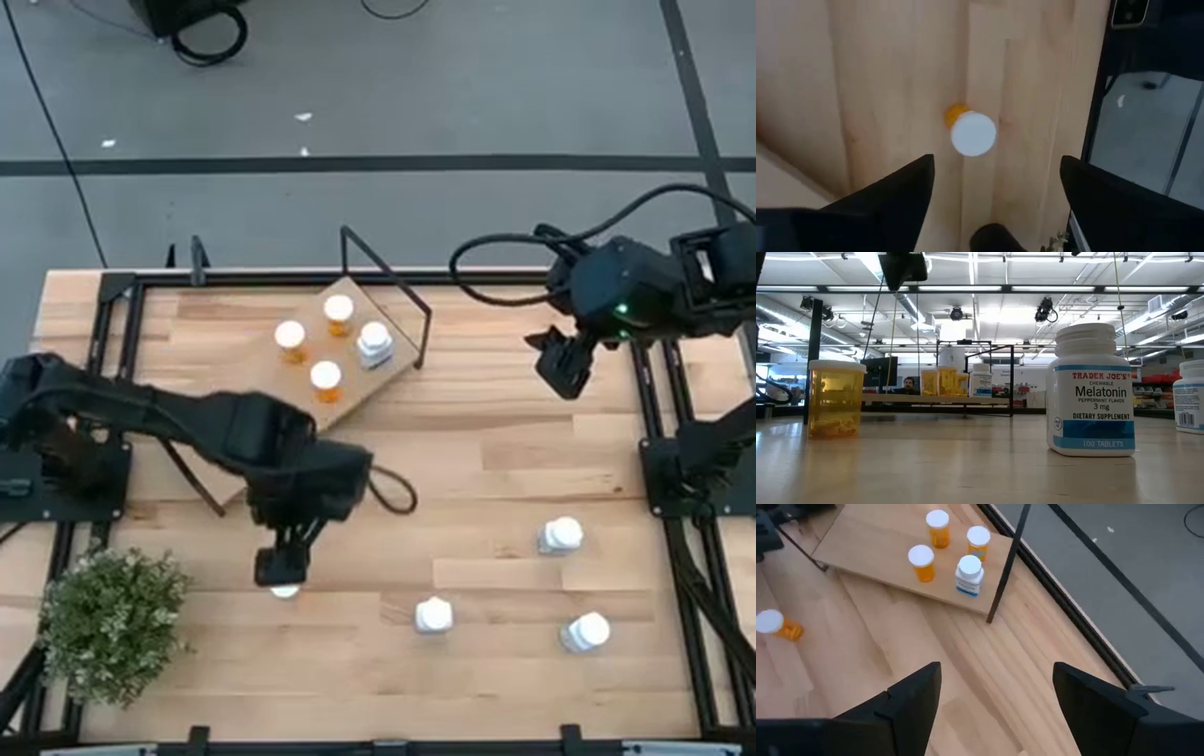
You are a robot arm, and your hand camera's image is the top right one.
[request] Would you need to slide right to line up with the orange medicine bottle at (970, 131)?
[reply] No.
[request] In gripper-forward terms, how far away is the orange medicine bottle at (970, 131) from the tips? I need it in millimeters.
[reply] 110mm.
